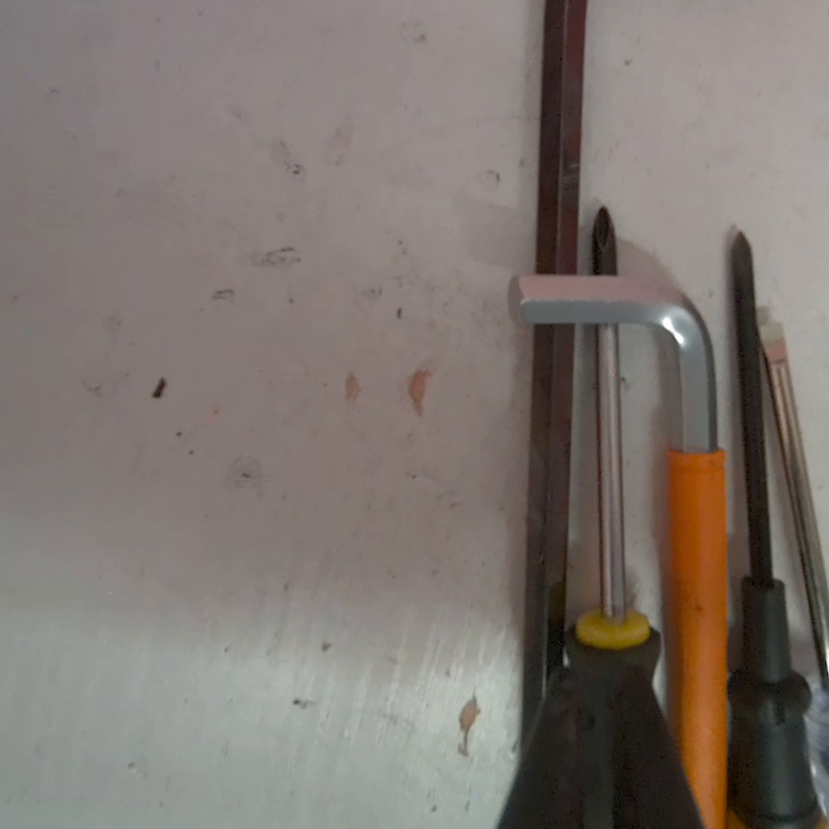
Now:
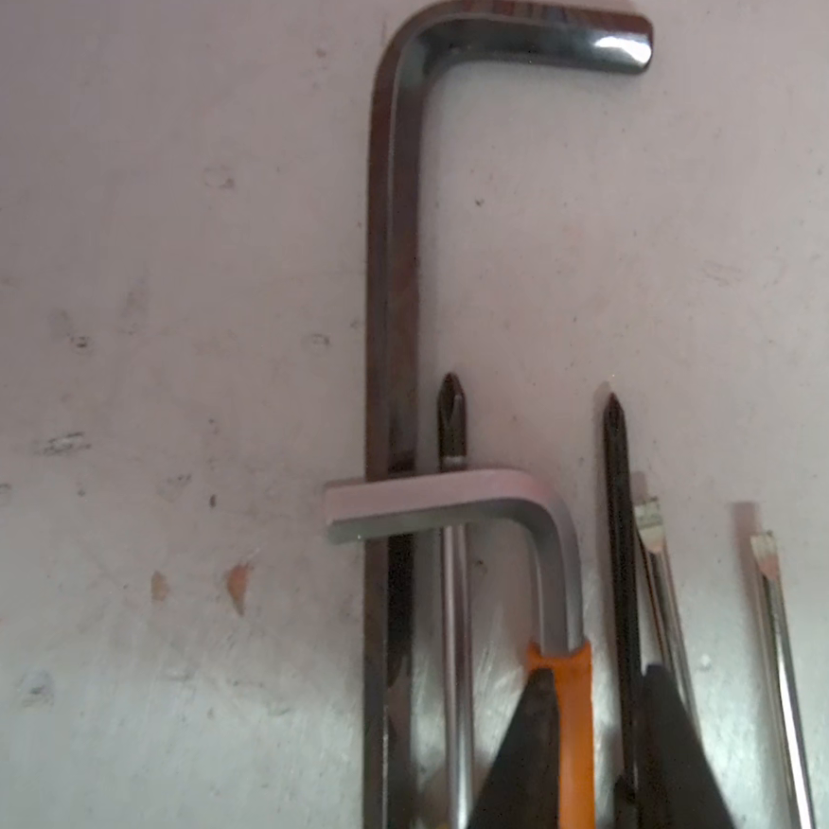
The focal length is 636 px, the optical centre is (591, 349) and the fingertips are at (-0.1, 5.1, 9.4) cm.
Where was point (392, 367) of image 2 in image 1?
[561, 195]
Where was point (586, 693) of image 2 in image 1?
[720, 493]
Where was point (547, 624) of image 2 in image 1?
[687, 424]
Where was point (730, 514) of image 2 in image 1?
out of view
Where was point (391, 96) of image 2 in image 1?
out of view
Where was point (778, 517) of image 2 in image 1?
out of view
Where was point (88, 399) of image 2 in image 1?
[299, 219]
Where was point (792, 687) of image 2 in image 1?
out of view
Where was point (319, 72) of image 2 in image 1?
out of view
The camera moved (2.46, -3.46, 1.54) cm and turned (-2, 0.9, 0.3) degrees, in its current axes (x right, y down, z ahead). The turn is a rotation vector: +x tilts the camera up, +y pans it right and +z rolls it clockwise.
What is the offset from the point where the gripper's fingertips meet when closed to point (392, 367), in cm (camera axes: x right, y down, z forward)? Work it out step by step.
In image 1: (561, 195)
Lens distortion: small
With the camera's turn undone = (561, 195) rotated by (2, -0.9, -0.3) degrees = (550, 171)
Shift in y = 171 - 367 = -196 px
Pixels from centre = 171 - 349 = -178 px
Depth = (focal length * move down - pixels from centre * move ahead) / shift = (636 * (-3.46) - (-178) * 1.54) / (-196) = (-2200.56 - (-274.12)) / (-196) = -1926.44 / (-196) = 9.8 cm
Right of the camera = (x - centre x) * depth / focal length = (392 - 591) * 9.8 / 636 = -3.1 cm
Down from the camera = (y - centre y) * depth / focal length = (367 - 349) * 9.8 / 636 = 0.3 cm
Offset = (right, down, depth) - fingertips = (-3.1, 0.3, 9.8) - (-0.1, 5.1, 9.4) = (-3.0, -4.8, 0.4) cm
If I closed now, would that point be between the fingertips? no
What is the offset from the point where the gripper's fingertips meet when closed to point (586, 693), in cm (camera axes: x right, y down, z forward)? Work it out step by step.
In image 1: (720, 493)
Lens distortion: small
With the camera's turn undone = (720, 493) rotated by (2, -0.9, -0.3) degrees = (709, 469)
Shift in y = 469 - 693 = -224 px
Pixels from centre = 469 - 349 = 120 px
Depth = (focal length * move down - pixels from centre * move ahead) / shift = (636 * (-3.46) - 120 * 1.54) / (-224) = (-2200.56 - 184.8) / (-224) = -2385.36 / (-224) = 10.6 cm
Right of the camera: about -0.1 cm
Down from the camera: about 5.4 cm
Offset = (right, down, depth) - fingertips = (-0.1, 5.4, 10.6) - (-0.1, 5.1, 9.4) = (0.0, 0.3, 1.2) cm
If I closed now, would that point be between the fingertips? maybe
